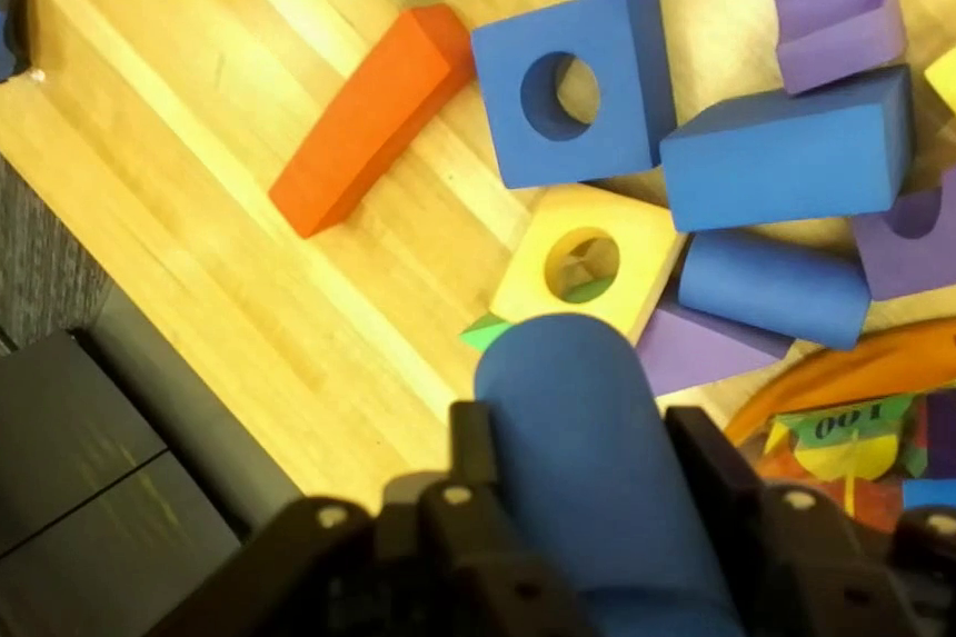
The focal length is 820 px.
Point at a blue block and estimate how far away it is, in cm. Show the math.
Position in the image: (599, 28)
Endpoints: (487, 111), (669, 71)
Apparent span = √((669 - 487)² + (111 - 71)²) = 186 px
Physical span ≈ 8.2 cm
Distance = focal length · physical span / apparent span = 820 · 8.2 / 186 = 36.2 cm
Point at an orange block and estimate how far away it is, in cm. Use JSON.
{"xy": [412, 76], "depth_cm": 39.7}
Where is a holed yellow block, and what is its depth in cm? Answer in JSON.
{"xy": [585, 215], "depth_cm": 38.7}
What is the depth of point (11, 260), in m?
2.639
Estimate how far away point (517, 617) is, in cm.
9.1
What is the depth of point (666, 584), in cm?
12.2
